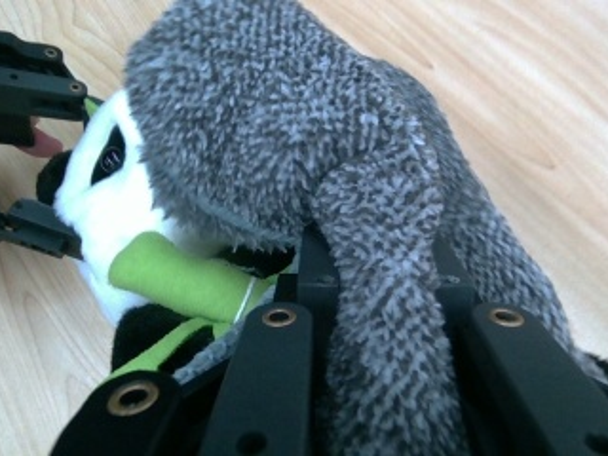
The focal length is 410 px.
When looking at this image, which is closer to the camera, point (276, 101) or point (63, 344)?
point (276, 101)

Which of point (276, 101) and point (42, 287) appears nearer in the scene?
point (276, 101)

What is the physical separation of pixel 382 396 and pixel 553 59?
27.0 cm

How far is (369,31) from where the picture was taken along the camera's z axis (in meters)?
0.280

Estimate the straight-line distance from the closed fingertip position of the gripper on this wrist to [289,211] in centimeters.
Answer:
2.8

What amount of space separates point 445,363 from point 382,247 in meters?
0.024

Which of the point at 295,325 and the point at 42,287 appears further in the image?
the point at 42,287

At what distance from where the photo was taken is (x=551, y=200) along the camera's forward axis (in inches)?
8.67

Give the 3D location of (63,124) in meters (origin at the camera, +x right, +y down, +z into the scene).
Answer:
(-0.164, -0.071, 0.293)

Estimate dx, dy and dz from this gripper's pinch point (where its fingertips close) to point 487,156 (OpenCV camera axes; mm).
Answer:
(91, -51, 124)

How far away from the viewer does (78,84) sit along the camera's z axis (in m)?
0.212

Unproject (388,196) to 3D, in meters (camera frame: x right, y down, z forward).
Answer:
(0.018, -0.007, 0.085)

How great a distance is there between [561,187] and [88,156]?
0.782ft

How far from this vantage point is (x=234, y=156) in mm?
98

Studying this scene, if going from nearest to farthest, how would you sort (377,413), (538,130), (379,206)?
(377,413) → (379,206) → (538,130)

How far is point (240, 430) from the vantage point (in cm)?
4.9

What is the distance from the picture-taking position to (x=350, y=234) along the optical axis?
0.083 meters

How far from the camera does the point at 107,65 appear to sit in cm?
30.5

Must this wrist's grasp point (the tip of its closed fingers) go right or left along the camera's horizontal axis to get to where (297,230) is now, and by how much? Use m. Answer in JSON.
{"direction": "left", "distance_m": 0.018}

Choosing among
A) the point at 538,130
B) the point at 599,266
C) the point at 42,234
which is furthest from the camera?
the point at 538,130

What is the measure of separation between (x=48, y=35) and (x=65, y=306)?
0.213 m

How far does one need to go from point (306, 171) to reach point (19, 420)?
0.234m

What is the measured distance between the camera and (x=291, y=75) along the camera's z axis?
0.096m

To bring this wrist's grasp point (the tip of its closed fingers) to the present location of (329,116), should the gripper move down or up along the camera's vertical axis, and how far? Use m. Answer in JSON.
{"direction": "up", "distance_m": 0.033}

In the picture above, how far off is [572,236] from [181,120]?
0.209 meters

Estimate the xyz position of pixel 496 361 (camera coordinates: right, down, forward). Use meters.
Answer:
(0.029, 0.020, 0.059)

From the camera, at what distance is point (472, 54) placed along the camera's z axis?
0.854 ft
